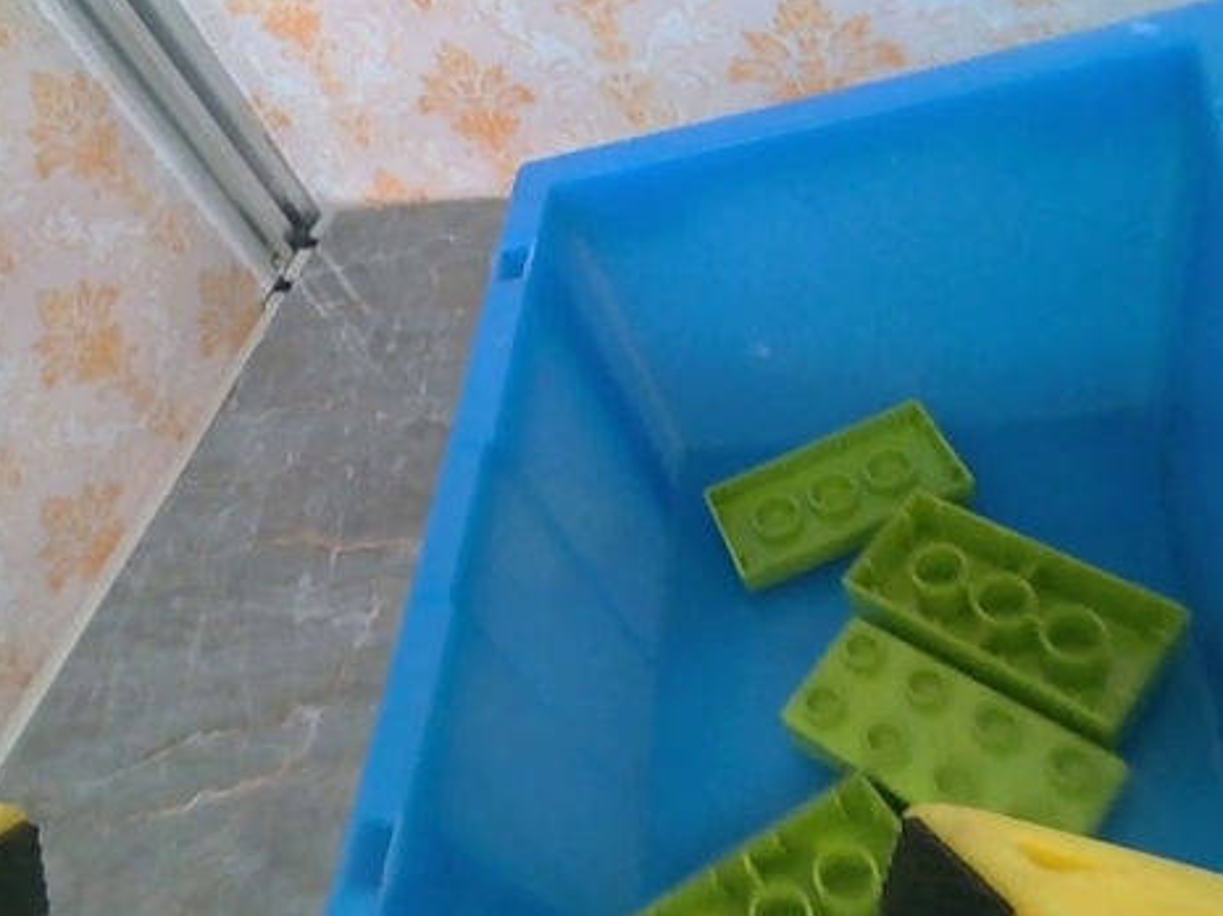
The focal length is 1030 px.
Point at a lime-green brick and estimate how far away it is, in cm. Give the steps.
Location: (1077, 643)
Edge pixels: (976, 674), (1046, 544)
Size in pixels = sqrt((1046 - 976)**2 + (674 - 544)**2) = 148 px
Physical size ~ 3.5 cm
Depth = focal length * physical size / size in pixels = 1030 * 3.5 / 148 = 24.4 cm
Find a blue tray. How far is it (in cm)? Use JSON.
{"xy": [1032, 243], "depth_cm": 23.2}
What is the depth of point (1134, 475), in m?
0.26
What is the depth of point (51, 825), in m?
0.35
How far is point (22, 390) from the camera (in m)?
0.46
